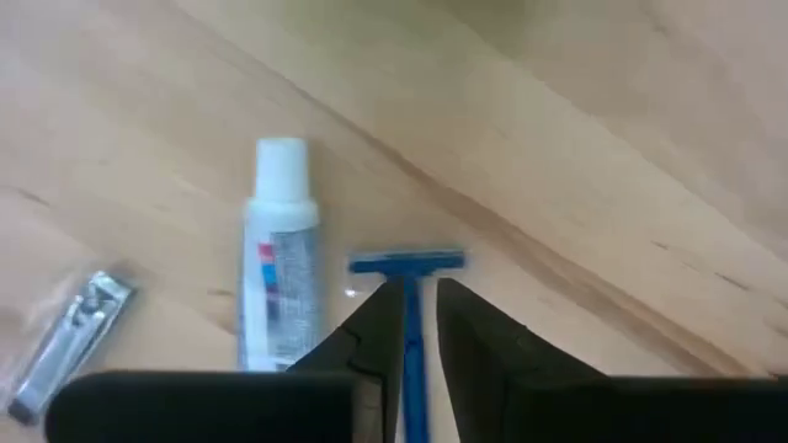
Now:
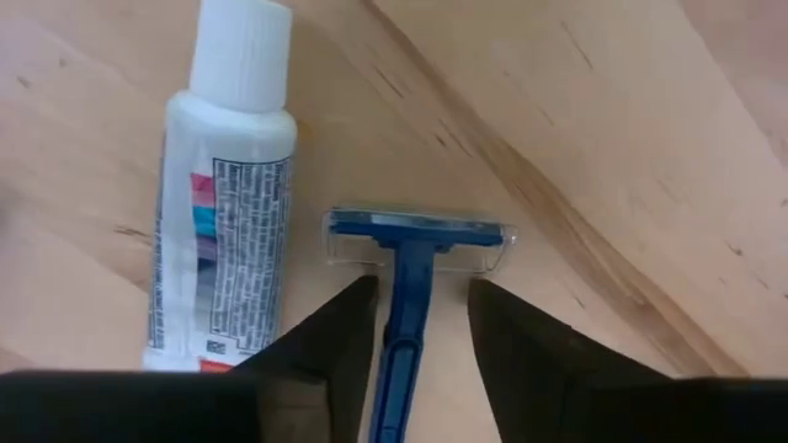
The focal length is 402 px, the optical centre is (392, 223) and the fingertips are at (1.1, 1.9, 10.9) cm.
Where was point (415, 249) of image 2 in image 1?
[408, 275]
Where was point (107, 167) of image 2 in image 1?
[207, 252]
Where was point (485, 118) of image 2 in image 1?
[439, 180]
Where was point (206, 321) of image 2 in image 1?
[274, 347]
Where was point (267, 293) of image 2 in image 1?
[313, 320]
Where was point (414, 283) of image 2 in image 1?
[410, 300]
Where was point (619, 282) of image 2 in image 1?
[572, 281]
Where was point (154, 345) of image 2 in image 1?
[243, 367]
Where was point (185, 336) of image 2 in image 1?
[262, 359]
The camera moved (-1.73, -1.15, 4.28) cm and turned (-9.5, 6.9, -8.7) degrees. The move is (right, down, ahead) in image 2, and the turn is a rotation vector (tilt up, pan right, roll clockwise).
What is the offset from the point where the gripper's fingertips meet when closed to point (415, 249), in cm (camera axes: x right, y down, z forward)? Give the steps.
Same point in image 1: (408, 275)
Lens distortion: small
Without the rotation = (408, 275) rotated by (9.5, -6.9, 8.7) degrees = (357, 206)
Shift in x = 357 − 415 = -58 px
Pixels from centre = 357 − 392 = -35 px
Depth = (focal length × move right − pixels from centre × move ahead) ÷ shift = (402 × (-1.73) − (-35) × 4.28) ÷ (-58) = (-695.46 − (-149.8)) ÷ (-58) = -545.66 ÷ (-58) = 9.4 cm
Right of the camera = (x − centre x) × depth ÷ focal length = (415 − 392) × 9.4 ÷ 402 = 0.5 cm
Down from the camera = (y − centre y) × depth ÷ focal length = (249 − 223) × 9.4 ÷ 402 = 0.6 cm
Offset = (right, down, depth) − fingertips = (0.5, 0.6, 9.4) − (1.1, 1.9, 10.9) = (-0.6, -1.3, -1.5) cm
Between the fingers? maybe
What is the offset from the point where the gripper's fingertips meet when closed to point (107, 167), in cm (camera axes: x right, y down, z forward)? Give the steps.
Same point in image 1: (207, 252)
Lens distortion: small
Without the rotation = (207, 252) rotated by (9.5, -6.9, 8.7) degrees = (146, 151)
Shift in x = 146 − 107 = 39 px
Pixels from centre = 146 − 392 = -246 px
Depth = (focal length × move right − pixels from centre × move ahead) ÷ shift = (402 × (-1.73) − (-246) × 4.28) ÷ 39 = (-695.46 − (-1052.88)) ÷ 39 = 357.42 ÷ 39 = 9.2 cm
Right of the camera = (x − centre x) × depth ÷ focal length = (107 − 392) × 9.2 ÷ 402 = -6.5 cm
Down from the camera = (y − centre y) × depth ÷ focal length = (167 − 223) × 9.2 ÷ 402 = -1.3 cm
Offset = (right, down, depth) − fingertips = (-6.5, -1.3, 9.2) − (1.1, 1.9, 10.9) = (-7.6, -3.2, -1.7) cm
Between the fingers? no
